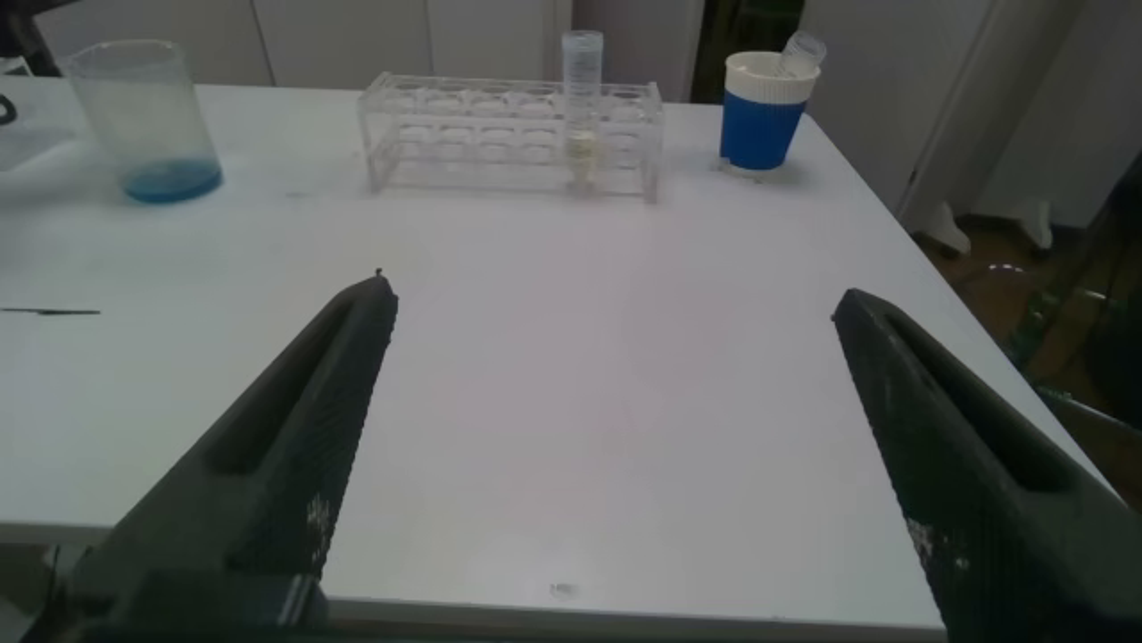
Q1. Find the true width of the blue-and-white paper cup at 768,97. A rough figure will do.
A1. approx. 62 mm

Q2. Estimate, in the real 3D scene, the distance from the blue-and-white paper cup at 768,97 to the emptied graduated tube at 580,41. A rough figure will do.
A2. approx. 164 mm

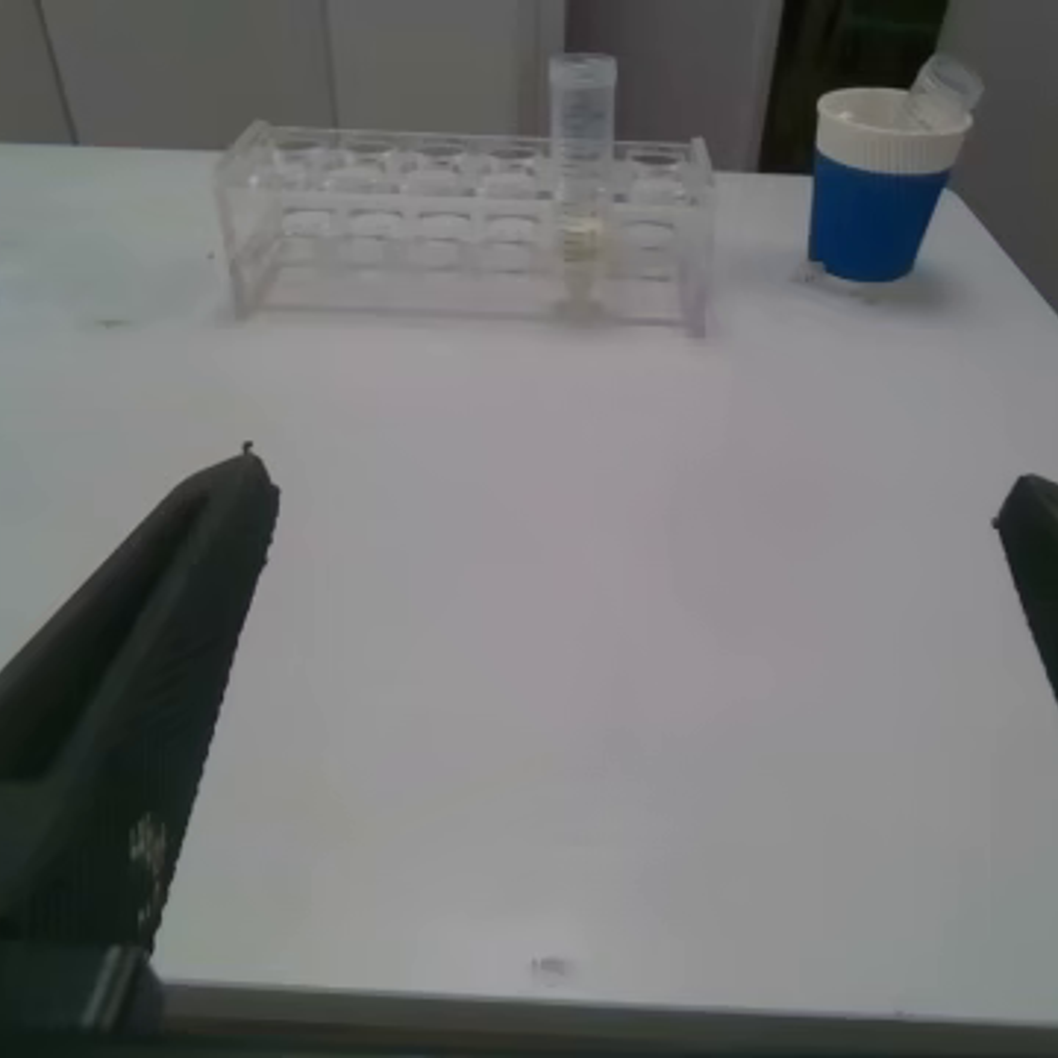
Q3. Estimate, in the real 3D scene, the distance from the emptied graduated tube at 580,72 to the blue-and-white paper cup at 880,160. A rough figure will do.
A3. approx. 159 mm

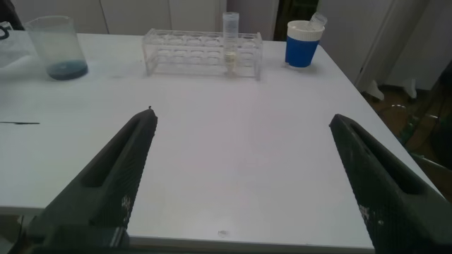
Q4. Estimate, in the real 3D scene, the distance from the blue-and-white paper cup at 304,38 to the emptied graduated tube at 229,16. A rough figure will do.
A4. approx. 163 mm

